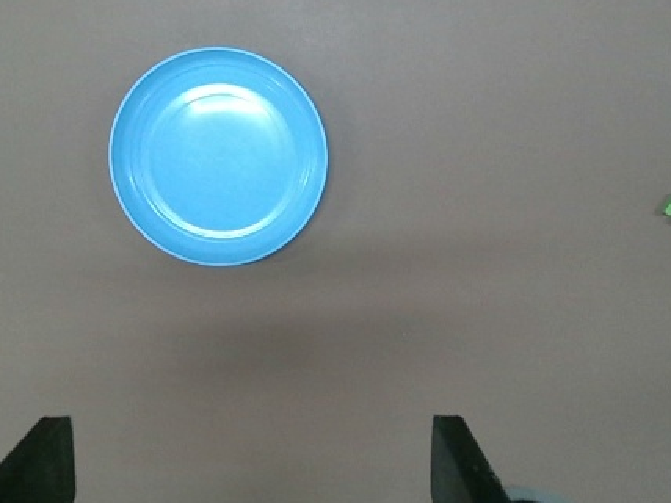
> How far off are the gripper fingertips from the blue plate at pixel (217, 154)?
About 0.415 meters.
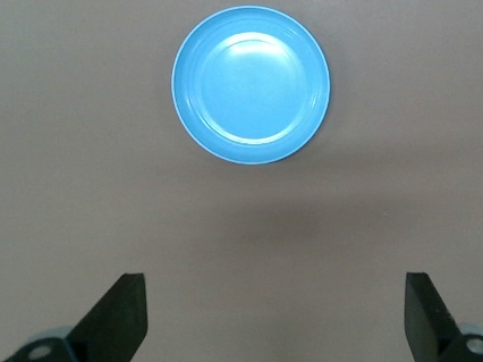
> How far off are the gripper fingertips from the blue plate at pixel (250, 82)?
About 0.415 meters.
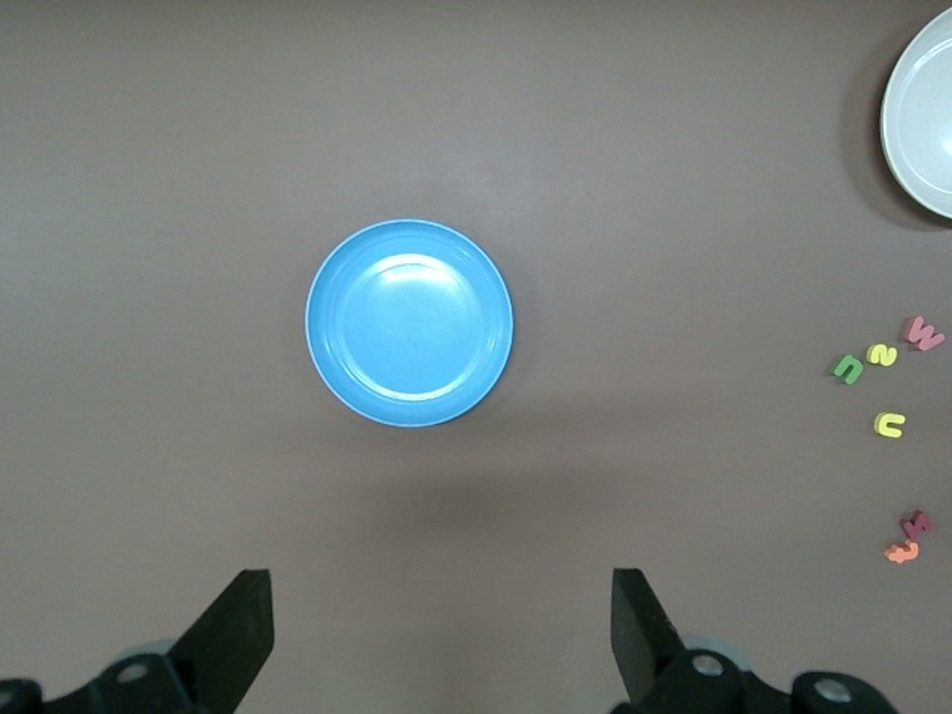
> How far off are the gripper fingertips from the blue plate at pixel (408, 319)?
About 0.415 meters.
